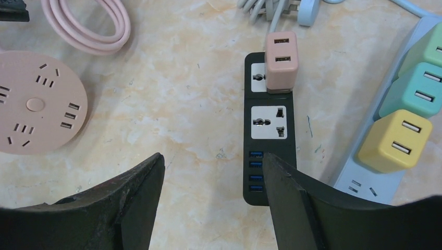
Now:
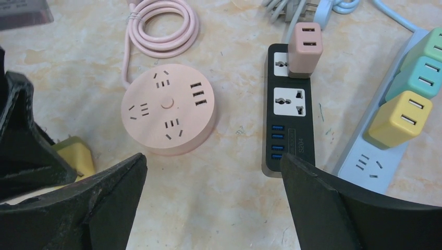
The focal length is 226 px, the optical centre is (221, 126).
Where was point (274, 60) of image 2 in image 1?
[252, 73]
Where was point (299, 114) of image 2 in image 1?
[280, 136]
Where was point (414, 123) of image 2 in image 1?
[409, 151]
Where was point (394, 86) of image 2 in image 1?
[389, 99]
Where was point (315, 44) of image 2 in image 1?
[289, 58]
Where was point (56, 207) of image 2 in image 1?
on the gripper
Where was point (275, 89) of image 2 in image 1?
[253, 108]
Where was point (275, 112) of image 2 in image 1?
[253, 136]
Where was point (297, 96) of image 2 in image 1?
[278, 114]
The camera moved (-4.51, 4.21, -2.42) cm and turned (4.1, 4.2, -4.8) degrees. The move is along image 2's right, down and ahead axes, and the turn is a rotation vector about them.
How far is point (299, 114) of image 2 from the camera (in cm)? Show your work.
In image 1: (280, 136)
Lens distortion: small
Without the rotation = (280, 136) rotated by (-4.1, -4.2, 4.8) degrees = (261, 156)
Disparity in y = 156 - 114 = 42 px
Pixels from centre = 156 - 126 = 30 px
Depth = (focal length * move down - pixels from centre * move ahead) / disparity = (226 * 4.21 - 30 * (-2.42)) / 42 = (951.46 - (-72.6)) / 42 = 1024.06 / 42 = 24.4 cm
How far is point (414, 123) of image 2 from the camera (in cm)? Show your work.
In image 1: (409, 151)
Lens distortion: small
Without the rotation = (409, 151) rotated by (-4.1, -4.2, 4.8) degrees = (381, 180)
Disparity in y = 180 - 123 = 57 px
Pixels from centre = 180 - 126 = 54 px
Depth = (focal length * move down - pixels from centre * move ahead) / disparity = (226 * 4.21 - 54 * (-2.42)) / 57 = (951.46 - (-130.68)) / 57 = 1082.14 / 57 = 19.0 cm
